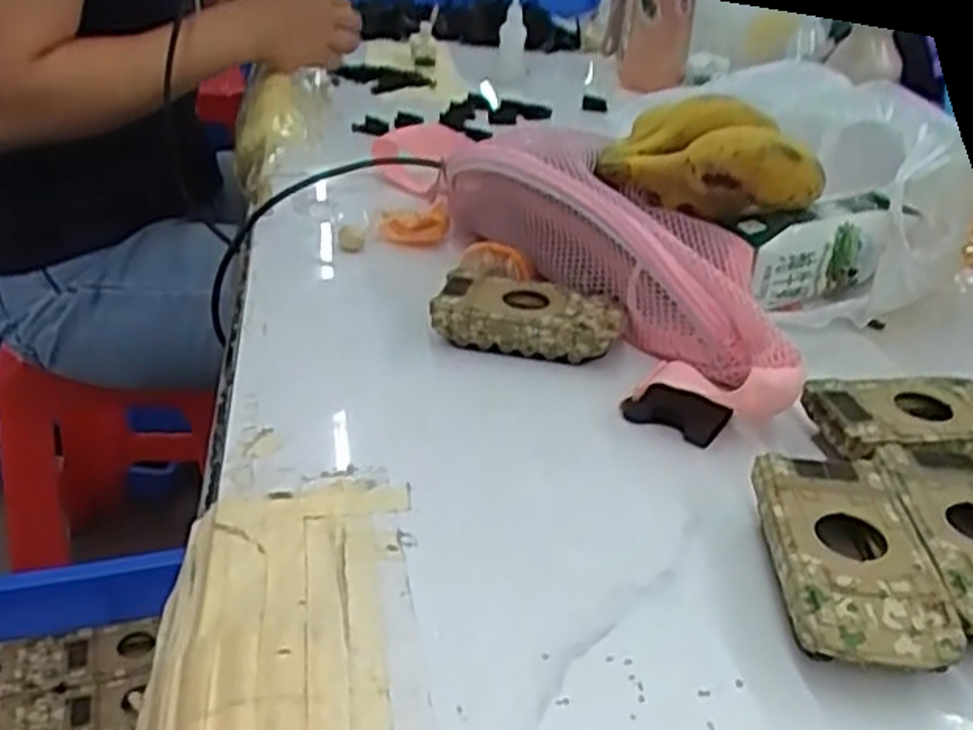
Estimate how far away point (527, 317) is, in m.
0.462
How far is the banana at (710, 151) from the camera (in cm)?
51.0
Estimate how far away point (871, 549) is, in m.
0.310
